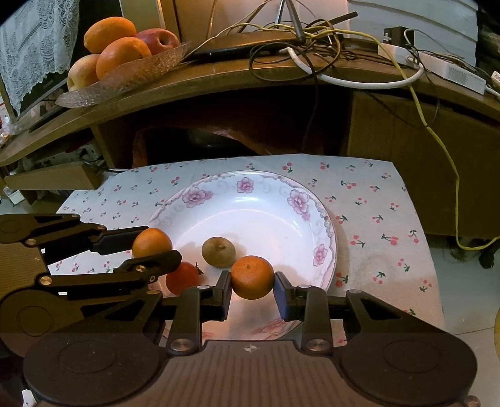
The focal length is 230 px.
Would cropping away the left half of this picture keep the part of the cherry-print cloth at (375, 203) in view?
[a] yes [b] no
a
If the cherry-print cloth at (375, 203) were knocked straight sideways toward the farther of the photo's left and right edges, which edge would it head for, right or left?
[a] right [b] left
b
